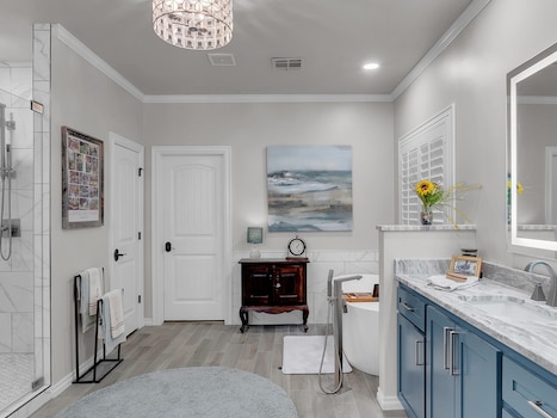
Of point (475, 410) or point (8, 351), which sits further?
point (8, 351)

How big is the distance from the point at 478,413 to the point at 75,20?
11.3 ft

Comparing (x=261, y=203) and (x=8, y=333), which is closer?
(x=8, y=333)

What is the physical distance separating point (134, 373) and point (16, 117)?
2289 millimetres

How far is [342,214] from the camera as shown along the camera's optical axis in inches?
176

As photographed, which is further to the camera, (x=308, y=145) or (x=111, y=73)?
(x=308, y=145)

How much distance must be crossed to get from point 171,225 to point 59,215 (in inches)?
69.2

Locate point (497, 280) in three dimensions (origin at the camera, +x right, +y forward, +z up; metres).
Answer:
(1.28, 2.18, -0.42)

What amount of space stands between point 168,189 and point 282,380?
8.69 ft

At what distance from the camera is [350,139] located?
14.8 ft

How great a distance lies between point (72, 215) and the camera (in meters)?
2.86

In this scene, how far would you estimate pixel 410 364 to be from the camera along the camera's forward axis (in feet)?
7.38

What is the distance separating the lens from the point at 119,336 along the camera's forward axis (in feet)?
10.2

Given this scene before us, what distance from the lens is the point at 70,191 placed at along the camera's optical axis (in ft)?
9.37

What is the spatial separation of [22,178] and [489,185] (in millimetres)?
3331

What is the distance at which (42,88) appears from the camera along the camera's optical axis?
8.76 feet

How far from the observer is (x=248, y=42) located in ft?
10.1

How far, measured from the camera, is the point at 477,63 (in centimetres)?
251

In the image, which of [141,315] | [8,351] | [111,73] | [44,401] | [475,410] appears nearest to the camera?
[475,410]

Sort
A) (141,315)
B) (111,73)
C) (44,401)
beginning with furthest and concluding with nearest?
(141,315)
(111,73)
(44,401)

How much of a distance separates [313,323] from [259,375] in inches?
60.8

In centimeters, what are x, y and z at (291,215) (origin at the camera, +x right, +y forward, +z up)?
(15, 444, -8)

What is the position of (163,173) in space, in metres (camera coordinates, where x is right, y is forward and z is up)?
(-1.44, 4.46, 0.44)
